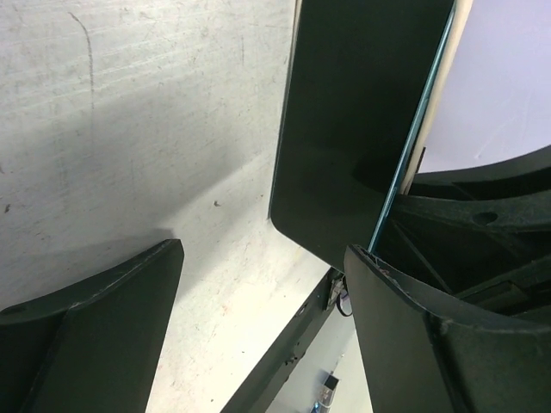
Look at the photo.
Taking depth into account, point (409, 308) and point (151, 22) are 110 millimetres apart.
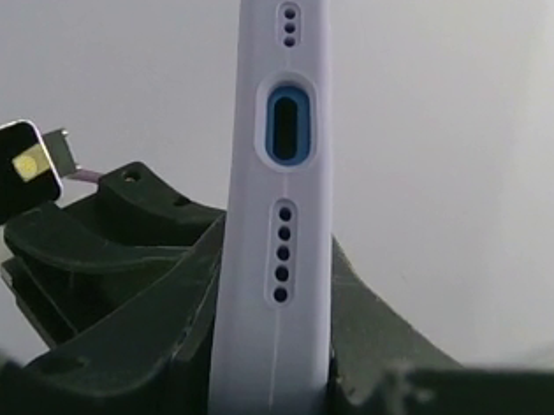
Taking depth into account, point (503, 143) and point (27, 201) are 713 millimetres apart.
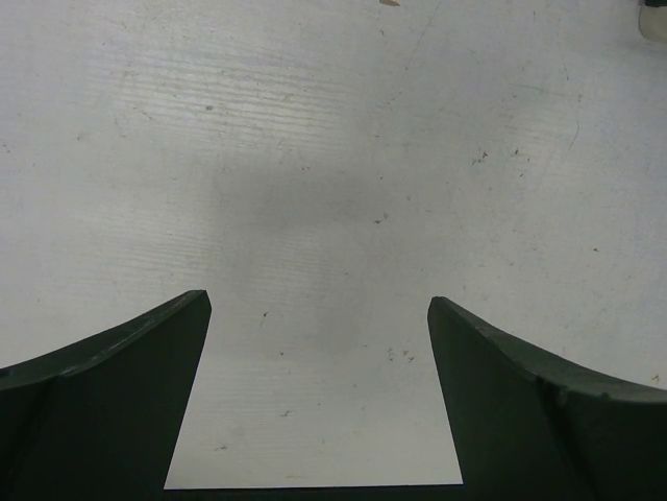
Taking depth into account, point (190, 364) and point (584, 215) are 294 millimetres apart.
